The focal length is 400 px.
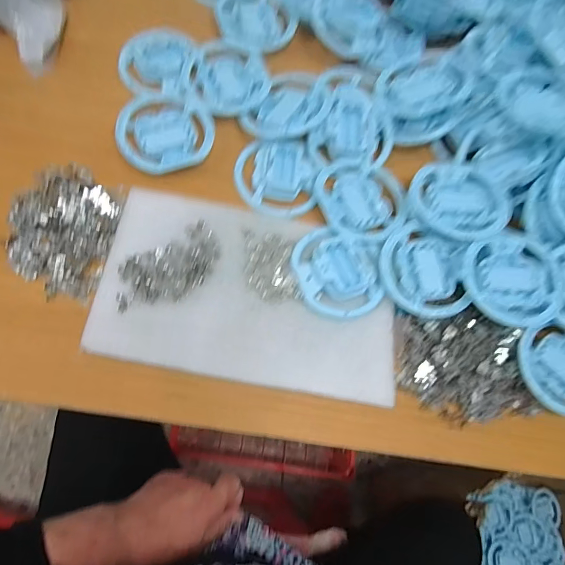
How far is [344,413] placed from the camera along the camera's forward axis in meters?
0.388

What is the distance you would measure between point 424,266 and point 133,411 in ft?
1.116

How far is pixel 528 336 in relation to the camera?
0.445 metres

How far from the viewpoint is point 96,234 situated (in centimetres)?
40.9

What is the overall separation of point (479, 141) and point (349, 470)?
0.778m

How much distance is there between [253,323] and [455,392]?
220mm

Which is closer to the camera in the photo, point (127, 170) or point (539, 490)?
point (127, 170)

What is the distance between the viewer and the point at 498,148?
49.9cm

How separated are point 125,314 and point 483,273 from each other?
0.374 meters

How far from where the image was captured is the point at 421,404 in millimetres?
410

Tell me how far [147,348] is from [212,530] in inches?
7.51

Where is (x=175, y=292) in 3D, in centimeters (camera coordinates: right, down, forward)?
(-11.0, 1.2, 39.5)

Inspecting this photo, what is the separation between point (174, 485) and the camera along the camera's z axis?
0.355 m

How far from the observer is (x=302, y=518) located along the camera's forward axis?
998 millimetres

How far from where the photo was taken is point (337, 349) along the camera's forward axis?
0.412 metres

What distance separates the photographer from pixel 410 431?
0.398 metres

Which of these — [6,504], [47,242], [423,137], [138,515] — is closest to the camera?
[138,515]

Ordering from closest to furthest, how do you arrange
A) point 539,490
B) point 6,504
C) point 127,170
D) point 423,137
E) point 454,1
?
point 127,170 → point 423,137 → point 454,1 → point 6,504 → point 539,490

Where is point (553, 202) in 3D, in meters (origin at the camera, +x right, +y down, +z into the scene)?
(0.291, -0.081, 0.486)

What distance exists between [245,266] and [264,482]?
0.838m

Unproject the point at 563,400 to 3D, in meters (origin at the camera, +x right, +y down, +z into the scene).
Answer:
(0.286, 0.126, 0.429)

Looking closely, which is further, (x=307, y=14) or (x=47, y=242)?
(x=307, y=14)
